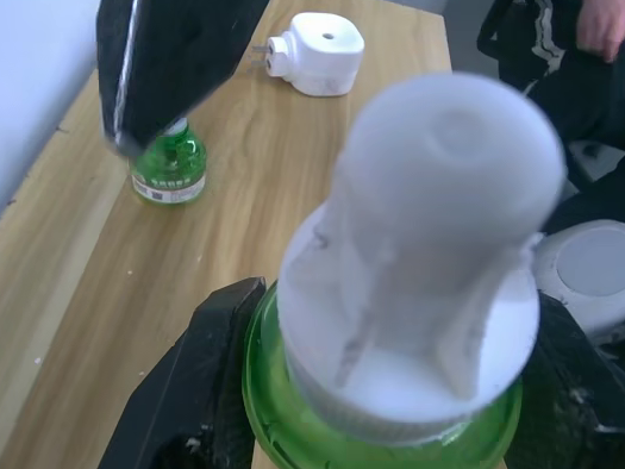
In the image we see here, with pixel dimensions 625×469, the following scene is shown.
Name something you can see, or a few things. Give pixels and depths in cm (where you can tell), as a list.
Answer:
- table (125,275): 26.6 cm
- white bottle cap (442,214)

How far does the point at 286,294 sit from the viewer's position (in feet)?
0.206

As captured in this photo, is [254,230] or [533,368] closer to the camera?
[533,368]

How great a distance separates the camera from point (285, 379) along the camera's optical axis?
0.219 ft

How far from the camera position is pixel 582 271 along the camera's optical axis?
13.16 inches

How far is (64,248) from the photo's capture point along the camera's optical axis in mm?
274

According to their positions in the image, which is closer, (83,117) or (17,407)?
(17,407)

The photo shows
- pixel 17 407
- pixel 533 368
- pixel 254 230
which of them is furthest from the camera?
pixel 254 230

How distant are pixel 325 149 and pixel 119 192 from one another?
0.149m

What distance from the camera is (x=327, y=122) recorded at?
14.92 inches

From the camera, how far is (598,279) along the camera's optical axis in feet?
1.068

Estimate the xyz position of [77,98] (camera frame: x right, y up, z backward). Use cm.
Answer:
(-16.3, 9.4, -33.1)

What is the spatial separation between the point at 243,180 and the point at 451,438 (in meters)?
0.276

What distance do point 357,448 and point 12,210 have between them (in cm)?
28.5

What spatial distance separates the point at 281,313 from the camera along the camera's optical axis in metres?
0.063

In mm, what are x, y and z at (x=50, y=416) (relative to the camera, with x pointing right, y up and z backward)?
(-121, -84, -215)

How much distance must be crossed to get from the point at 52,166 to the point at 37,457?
18.0 cm

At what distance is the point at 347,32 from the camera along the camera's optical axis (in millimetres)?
371
